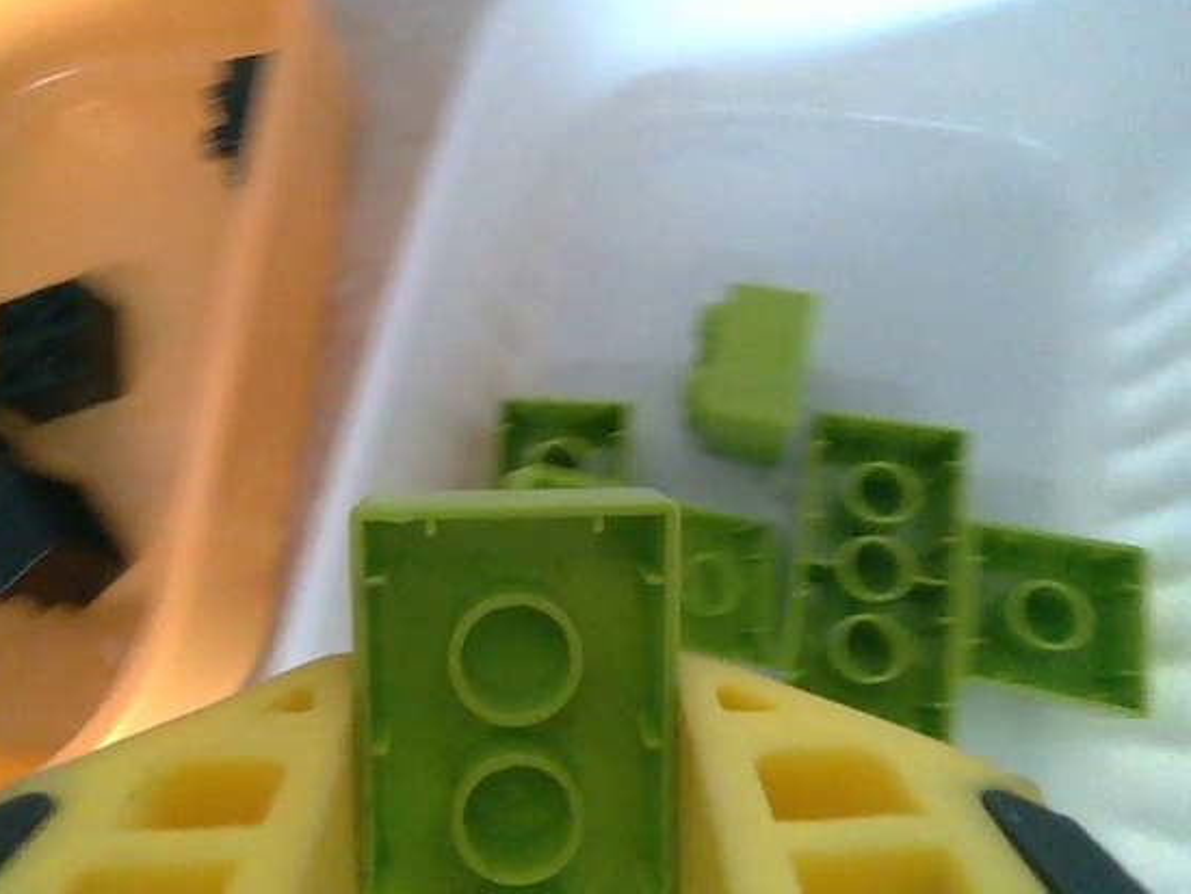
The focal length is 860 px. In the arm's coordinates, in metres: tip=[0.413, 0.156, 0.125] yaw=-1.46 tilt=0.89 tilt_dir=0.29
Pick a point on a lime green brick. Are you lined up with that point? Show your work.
Lime green brick: at (514, 611)
Where the gripper would land, going straight down: (504, 705)
Offset right in the image ~ 0.005 m
Offset up in the image ~ 0.007 m
Image right, in the arm's axes = (cos(yaw), sin(yaw)) = (cos(-1.46), sin(-1.46)) = (0.111, -0.994)
Image up, in the arm's axes = (-sin(yaw), cos(yaw)) = (0.994, 0.111)
Move = offset right * image right + offset up * image up = 0.005 * (0.111, -0.994) + 0.007 * (0.994, 0.111) = (0.008, -0.004) m
Target = tip + move = (0.413, 0.156) + (0.008, -0.004) = (0.421, 0.152) m
Distance to move = sqrt(0.008**2 + (-0.004)**2) = 0.009 m
Lined up (within 0.02 m)? 0.009 < 0.02, so yes
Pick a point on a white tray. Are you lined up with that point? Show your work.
White tray: at (904, 104)
Where the gripper would land, going straight down: (504, 705)
Offset right in the image ~ 0.087 m
Offset up in the image ~ 0.149 m
Image right, in the arm's axes = (cos(yaw), sin(yaw)) = (cos(-1.46), sin(-1.46)) = (0.111, -0.994)
Image up, in the arm's axes = (-sin(yaw), cos(yaw)) = (0.994, 0.111)
Move = offset right * image right + offset up * image up = 0.087 * (0.111, -0.994) + 0.149 * (0.994, 0.111) = (0.158, -0.070) m
Target = tip + move = (0.413, 0.156) + (0.158, -0.070) = (0.571, 0.086) m
Distance to move = sqrt(0.158**2 + (-0.070)**2) = 0.173 m
Lined up (within 0.02 m)? 0.173 >= 0.02, so no
